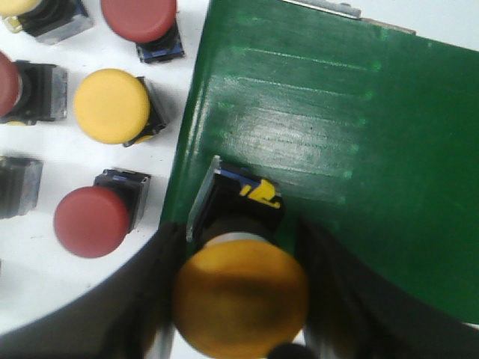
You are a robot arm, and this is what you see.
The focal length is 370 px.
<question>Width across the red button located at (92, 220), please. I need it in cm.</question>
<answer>3.8 cm</answer>
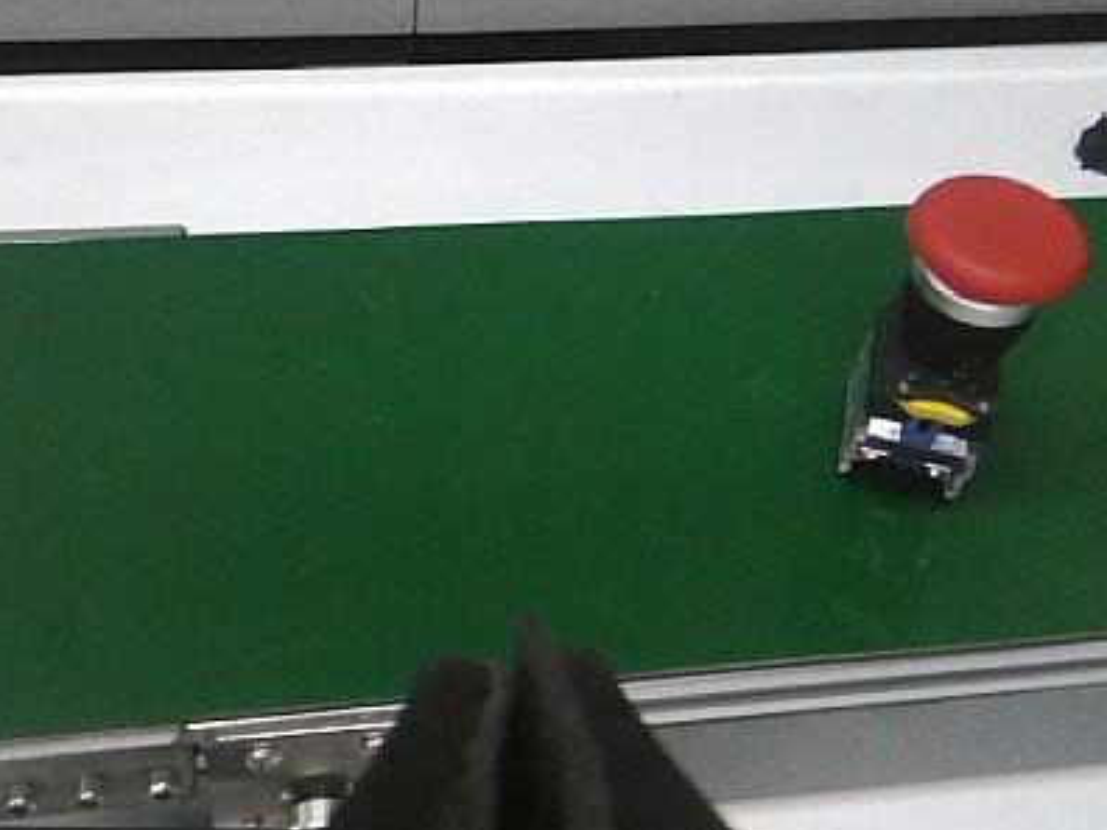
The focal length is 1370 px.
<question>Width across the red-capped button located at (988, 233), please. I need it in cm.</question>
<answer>3.7 cm</answer>
